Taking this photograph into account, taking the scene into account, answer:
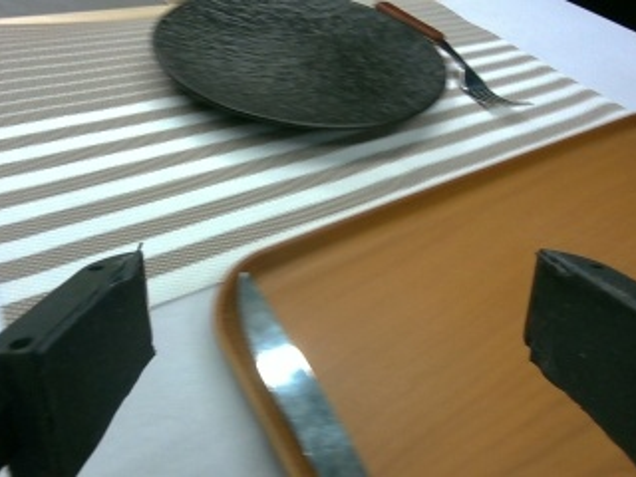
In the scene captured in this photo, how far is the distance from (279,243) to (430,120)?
0.18 m

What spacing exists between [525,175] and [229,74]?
0.661ft

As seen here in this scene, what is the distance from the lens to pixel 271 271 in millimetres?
189

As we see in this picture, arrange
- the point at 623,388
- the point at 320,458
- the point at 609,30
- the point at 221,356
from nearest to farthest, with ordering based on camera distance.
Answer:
the point at 623,388, the point at 320,458, the point at 221,356, the point at 609,30

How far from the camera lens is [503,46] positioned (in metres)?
0.44

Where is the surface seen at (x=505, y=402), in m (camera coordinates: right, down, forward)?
(0.072, 0.063, 0.167)

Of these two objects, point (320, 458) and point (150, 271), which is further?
point (150, 271)

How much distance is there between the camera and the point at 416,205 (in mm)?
232

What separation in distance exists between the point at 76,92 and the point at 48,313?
25.2 centimetres

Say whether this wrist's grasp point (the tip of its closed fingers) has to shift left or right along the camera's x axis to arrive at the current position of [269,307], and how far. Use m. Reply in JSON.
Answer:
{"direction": "left", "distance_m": 0.026}

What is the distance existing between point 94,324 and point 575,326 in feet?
0.26

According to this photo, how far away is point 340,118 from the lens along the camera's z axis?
26.3cm

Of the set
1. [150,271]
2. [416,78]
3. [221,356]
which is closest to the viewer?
[221,356]

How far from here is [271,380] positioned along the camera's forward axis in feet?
0.50

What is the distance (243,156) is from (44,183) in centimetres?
10.3

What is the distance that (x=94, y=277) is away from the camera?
0.08 m

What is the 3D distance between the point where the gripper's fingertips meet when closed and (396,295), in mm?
86

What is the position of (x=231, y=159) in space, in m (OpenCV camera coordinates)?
(-0.050, -0.045, 0.245)

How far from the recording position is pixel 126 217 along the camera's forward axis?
8.00 inches

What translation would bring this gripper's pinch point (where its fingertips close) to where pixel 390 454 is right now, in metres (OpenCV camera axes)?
(0.019, 0.065, 0.032)

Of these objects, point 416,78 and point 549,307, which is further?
point 416,78

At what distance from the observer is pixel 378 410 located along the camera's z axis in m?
0.16

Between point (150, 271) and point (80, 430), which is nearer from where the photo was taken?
point (80, 430)

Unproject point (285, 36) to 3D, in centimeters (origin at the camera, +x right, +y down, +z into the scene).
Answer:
(-2.6, -16.0, 34.1)

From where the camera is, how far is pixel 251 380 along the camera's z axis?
0.15 meters

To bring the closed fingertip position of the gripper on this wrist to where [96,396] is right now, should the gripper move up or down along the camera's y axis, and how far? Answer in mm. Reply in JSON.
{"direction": "down", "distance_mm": 19}

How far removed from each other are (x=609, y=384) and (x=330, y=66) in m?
0.30
